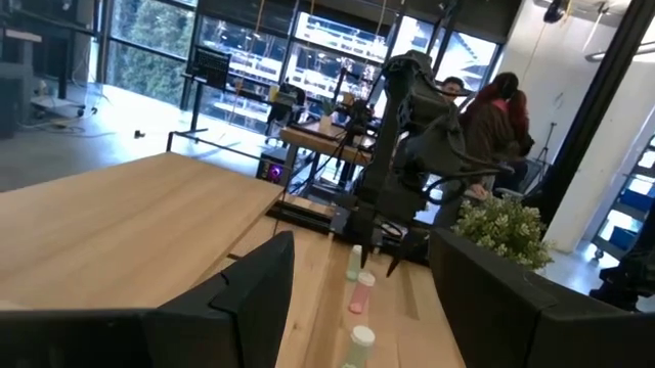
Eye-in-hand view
The pink white-capped bottle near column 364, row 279 is the goal: which vertical direction on screen gets the white cap near column 362, row 335 there? Return JSON. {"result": "up"}
If the gripper moves 40 cm straight forward, do its fingertips overshoot the position level with the white cap near column 362, row 335? Return JSON. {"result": true}
Which side of the white cap near column 362, row 335 are the gripper jaws on in the image, right or left? Return JSON. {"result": "left"}
Answer left or right: which side of the pink white-capped bottle is the hand on in the photo? Return JSON. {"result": "left"}
Would advancing the gripper 20 cm along its pointing direction leave the fingertips short of the point level with the pink white-capped bottle? Return JSON. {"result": true}
